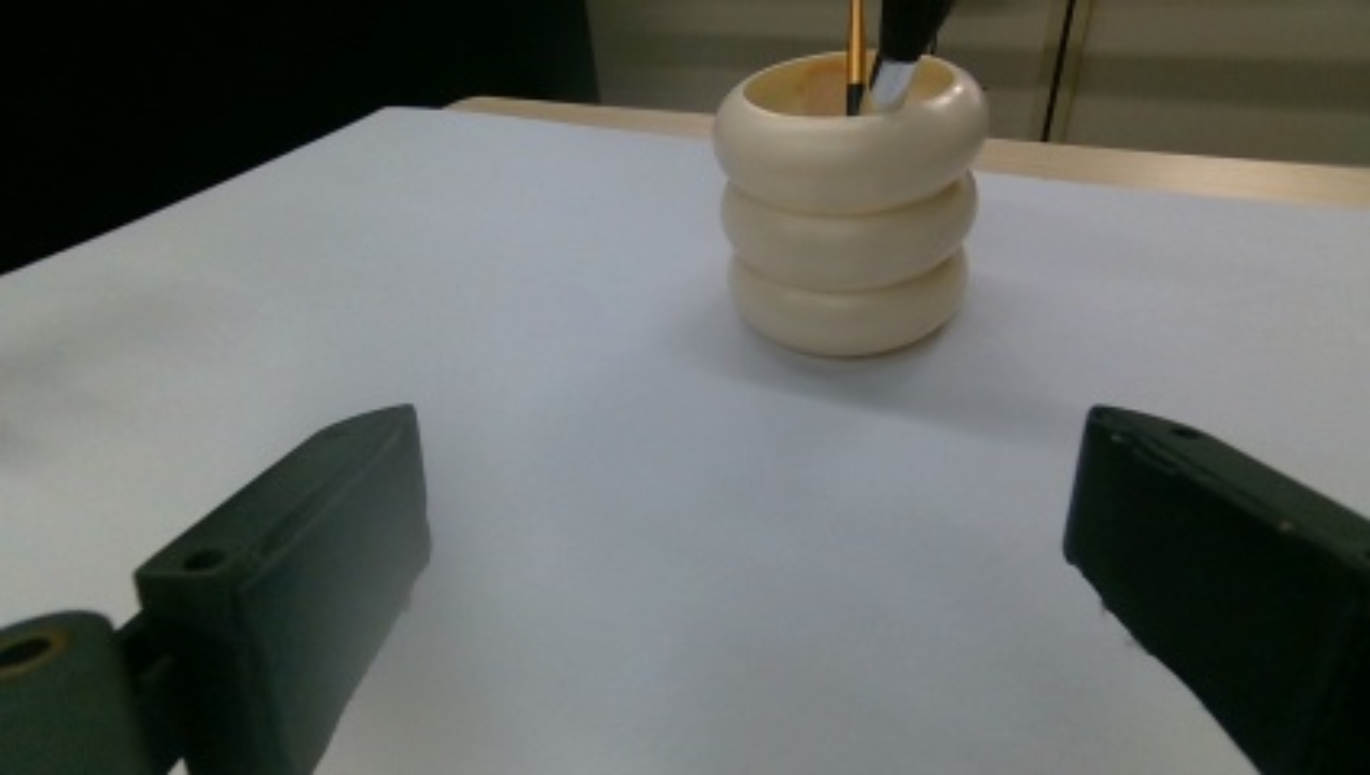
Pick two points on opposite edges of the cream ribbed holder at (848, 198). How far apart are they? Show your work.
True size ≈ 9.7 cm
Edge pixels: (722, 203), (977, 203)
Size in pixels = 977 - 722 = 255 px
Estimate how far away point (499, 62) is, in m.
1.275
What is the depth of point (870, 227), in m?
0.251
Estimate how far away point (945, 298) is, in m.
0.282
